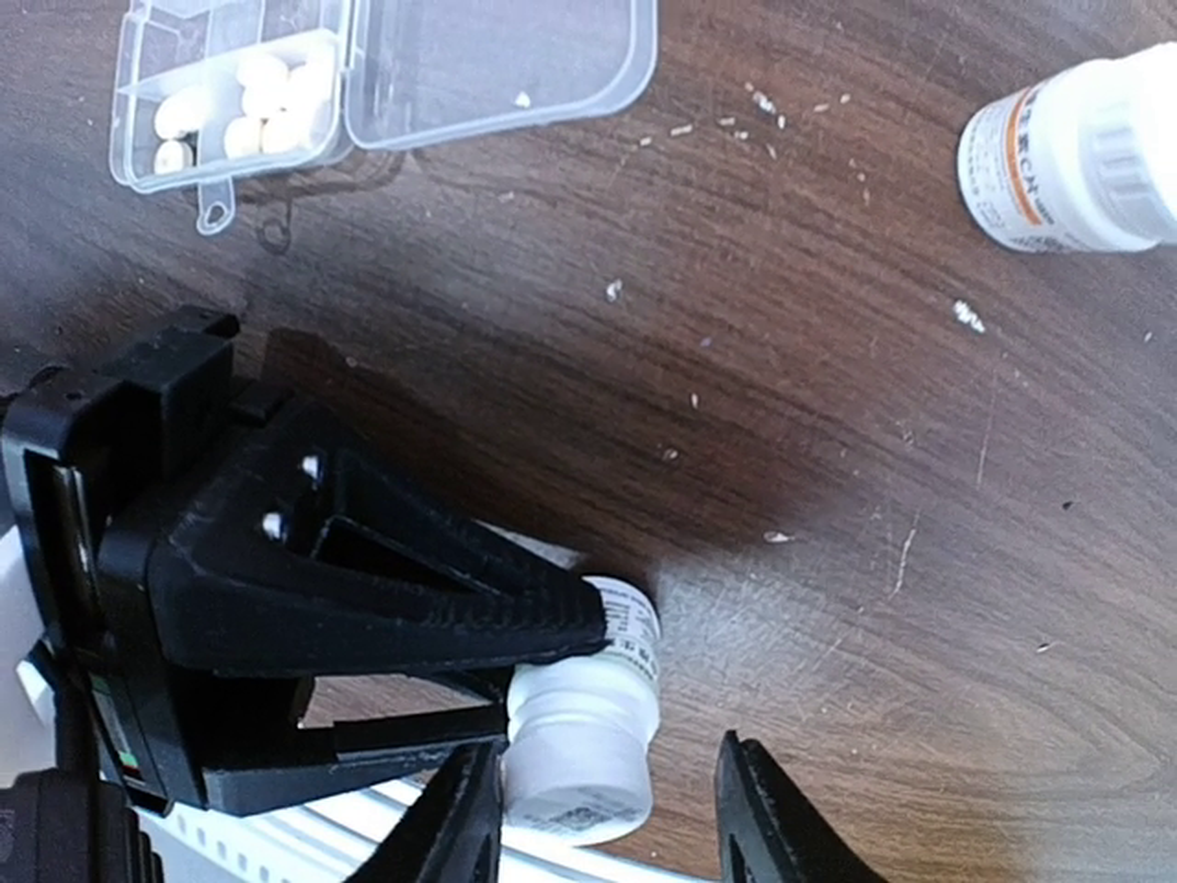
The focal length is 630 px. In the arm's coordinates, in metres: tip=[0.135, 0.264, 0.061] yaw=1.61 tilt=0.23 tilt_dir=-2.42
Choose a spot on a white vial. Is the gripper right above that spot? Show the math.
White vial: at (582, 712)
Spot straight below the gripper: (607, 771)
Error right in the image ≈ -0.006 m
Error up in the image ≈ 0.005 m
Image right, in the arm's axes = (cos(yaw), sin(yaw)) = (cos(1.61), sin(1.61)) = (-0.039, 0.999)
Image up, in the arm's axes = (-sin(yaw), cos(yaw)) = (-0.999, -0.039)
Move = error right · image right + error up · image up = -0.006 · (-0.039, 0.999) + 0.005 · (-0.999, -0.039) = (-0.005, -0.006) m
Target = tip + move = (0.135, 0.264) + (-0.005, -0.006) = (0.130, 0.258) m
Length of the move = √((-0.005)² + (-0.006)²) = 0.008 m
Lined up (within 0.02 m)? 0.008 < 0.02, so yes
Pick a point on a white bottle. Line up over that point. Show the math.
White bottle: at (1063, 164)
Spot straight below the gripper: (607, 771)
Error right in the image ≈ 0.072 m
Error up in the image ≈ 0.097 m
Image right, in the arm's axes = (cos(yaw), sin(yaw)) = (cos(1.61), sin(1.61)) = (-0.039, 0.999)
Image up, in the arm's axes = (-sin(yaw), cos(yaw)) = (-0.999, -0.039)
Move = error right · image right + error up · image up = 0.072 · (-0.039, 0.999) + 0.097 · (-0.999, -0.039) = (-0.100, 0.068) m
Target = tip + move = (0.135, 0.264) + (-0.100, 0.068) = (0.035, 0.332) m
Length of the move = √((-0.100)² + 0.068²) = 0.121 m
Lined up before moving (within 0.02 m)? 0.121 ≥ 0.02, so no
